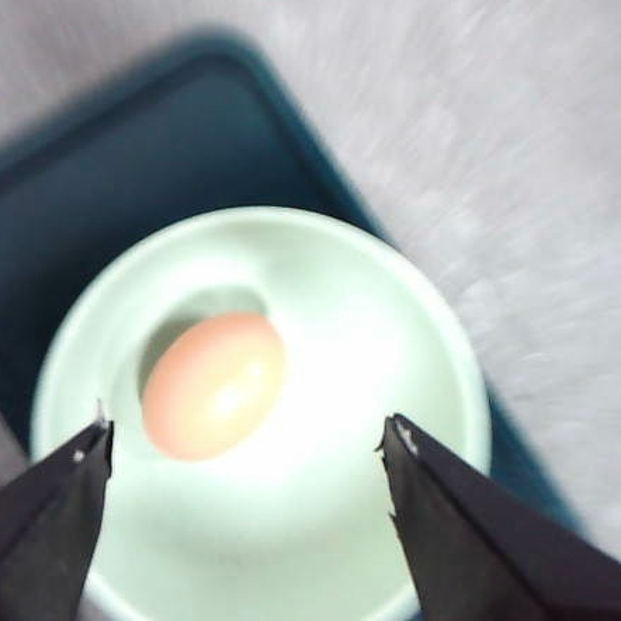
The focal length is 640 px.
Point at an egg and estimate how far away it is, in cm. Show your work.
Location: (214, 385)
Edge pixels: (151, 439), (276, 332)
Apparent span = √((276 − 151)² + (439 − 332)²) = 165 px
True span ≈ 6.0 cm
Depth = focal length × true span ÷ apparent span = 640 × 6.0 ÷ 165 = 23.3 cm
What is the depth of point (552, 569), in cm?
7.7
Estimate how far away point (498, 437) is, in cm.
25.6
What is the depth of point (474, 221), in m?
0.272
